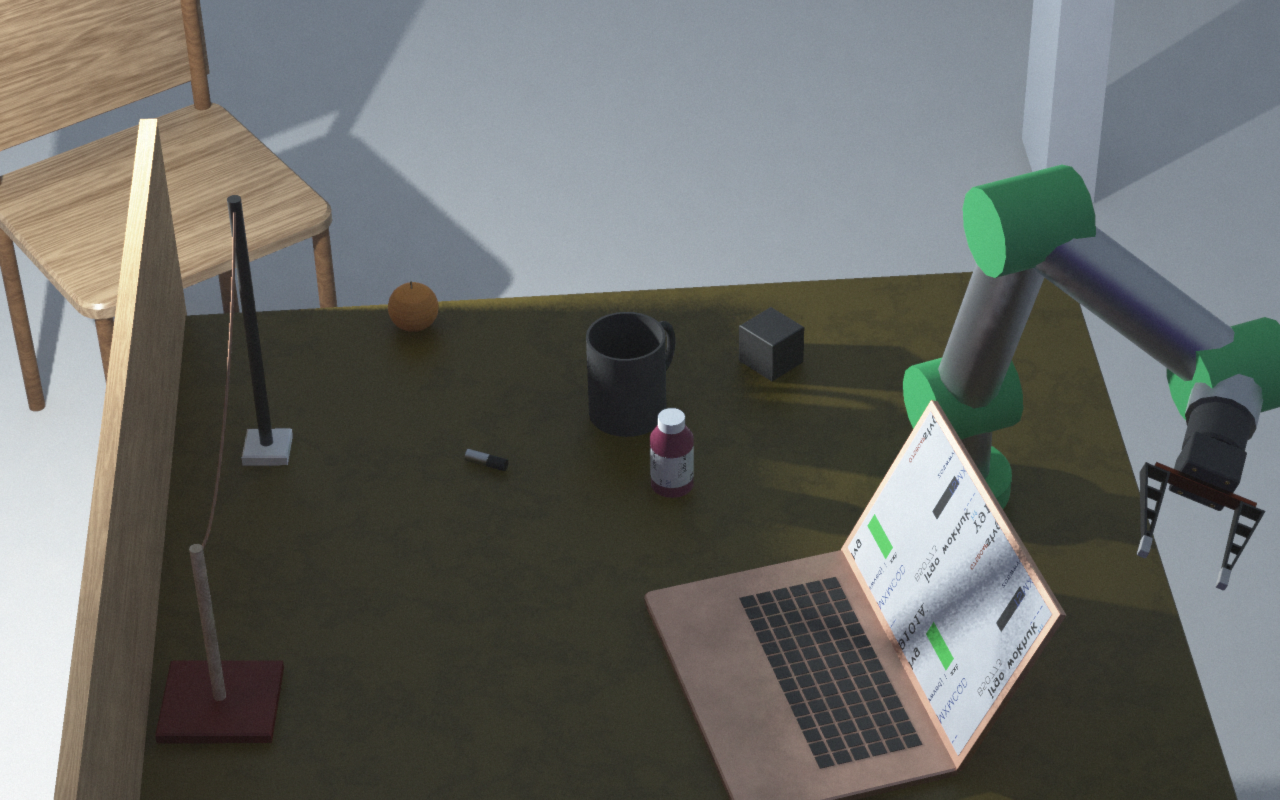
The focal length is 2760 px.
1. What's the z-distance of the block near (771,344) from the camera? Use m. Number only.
3.27
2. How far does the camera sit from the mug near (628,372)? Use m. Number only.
3.17
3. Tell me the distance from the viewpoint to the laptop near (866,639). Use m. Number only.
2.94
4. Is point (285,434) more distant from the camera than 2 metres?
Yes.
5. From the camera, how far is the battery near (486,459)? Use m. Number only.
3.18
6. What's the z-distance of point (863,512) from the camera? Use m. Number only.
3.03
